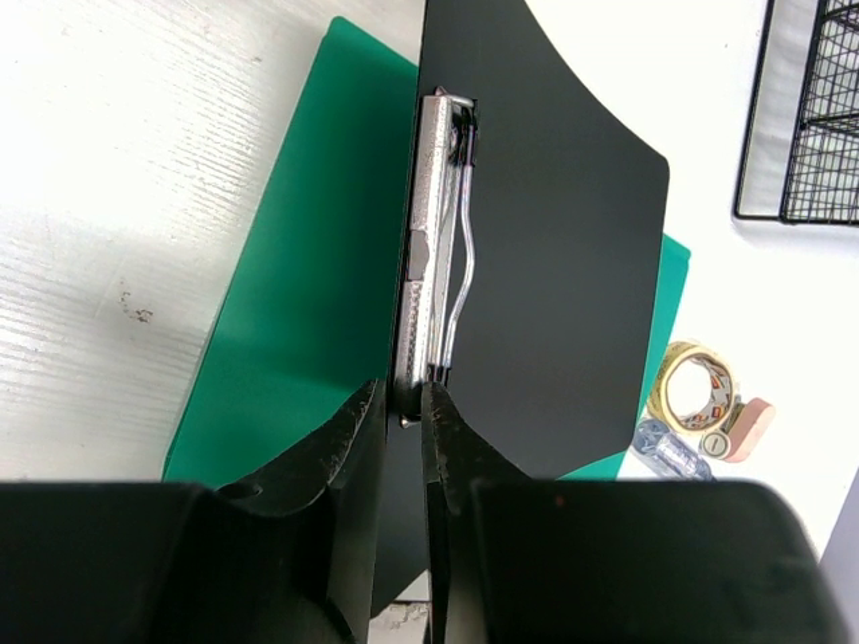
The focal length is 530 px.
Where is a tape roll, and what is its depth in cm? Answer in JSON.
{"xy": [712, 419], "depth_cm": 46.5}
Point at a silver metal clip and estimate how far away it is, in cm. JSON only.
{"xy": [448, 117], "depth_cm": 14.7}
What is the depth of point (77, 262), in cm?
22.4
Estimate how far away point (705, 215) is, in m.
0.41
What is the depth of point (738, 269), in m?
0.45
